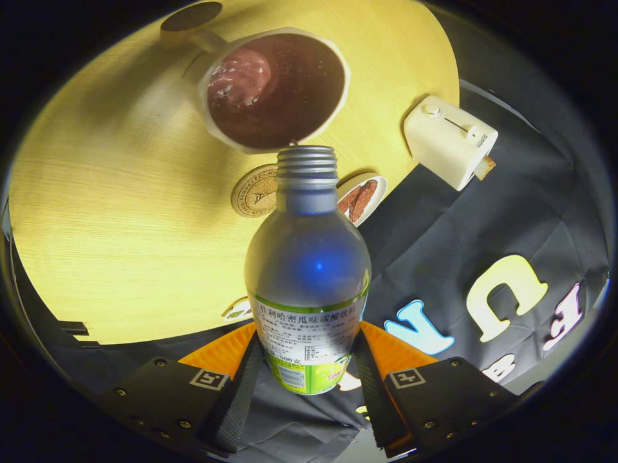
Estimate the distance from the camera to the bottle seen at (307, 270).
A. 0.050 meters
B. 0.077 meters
B. 0.077 meters
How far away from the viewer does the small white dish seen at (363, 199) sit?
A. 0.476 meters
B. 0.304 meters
A. 0.476 meters
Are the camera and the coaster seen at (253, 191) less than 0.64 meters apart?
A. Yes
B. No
A. Yes
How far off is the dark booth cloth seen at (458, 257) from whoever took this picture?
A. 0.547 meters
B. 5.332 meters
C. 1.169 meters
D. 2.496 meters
A. 0.547 meters
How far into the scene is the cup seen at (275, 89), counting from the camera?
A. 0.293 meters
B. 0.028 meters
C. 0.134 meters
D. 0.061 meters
C. 0.134 meters
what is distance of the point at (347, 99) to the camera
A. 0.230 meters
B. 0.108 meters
A. 0.230 meters
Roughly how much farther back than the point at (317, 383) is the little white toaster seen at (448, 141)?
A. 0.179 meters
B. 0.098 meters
A. 0.179 meters
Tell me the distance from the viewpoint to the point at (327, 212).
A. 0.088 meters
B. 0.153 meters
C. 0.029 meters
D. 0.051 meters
A. 0.088 meters
